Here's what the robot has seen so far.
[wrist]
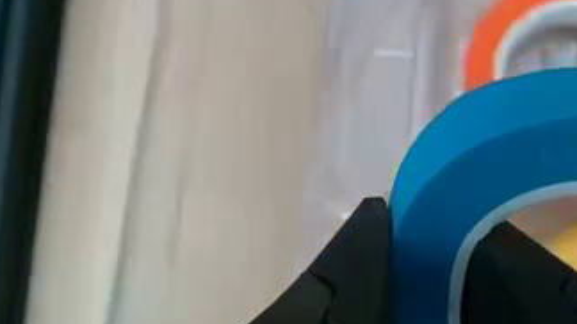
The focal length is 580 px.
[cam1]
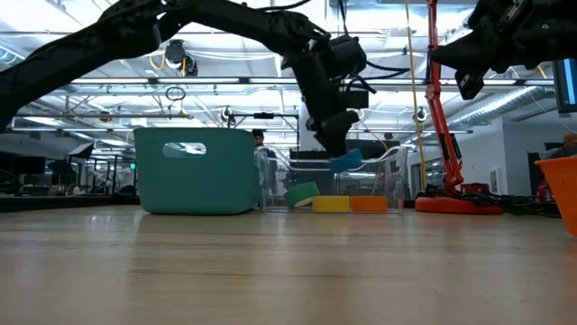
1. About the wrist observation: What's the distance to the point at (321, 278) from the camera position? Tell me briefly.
Roughly 2.9 in from the viewpoint.
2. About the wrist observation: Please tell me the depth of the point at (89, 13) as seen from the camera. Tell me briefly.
Somewhere near 9.9 in.
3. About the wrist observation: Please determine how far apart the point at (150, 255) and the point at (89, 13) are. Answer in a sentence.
They're about 4.1 in apart.
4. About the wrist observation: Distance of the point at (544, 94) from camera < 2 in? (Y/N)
N.
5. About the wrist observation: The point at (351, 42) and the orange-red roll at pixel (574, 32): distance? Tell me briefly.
Somewhere around 3.0 in.
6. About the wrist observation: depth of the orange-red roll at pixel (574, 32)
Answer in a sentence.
It's 6.8 in away.
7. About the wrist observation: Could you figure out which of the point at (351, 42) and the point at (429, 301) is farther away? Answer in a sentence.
The point at (351, 42), it's more distant.
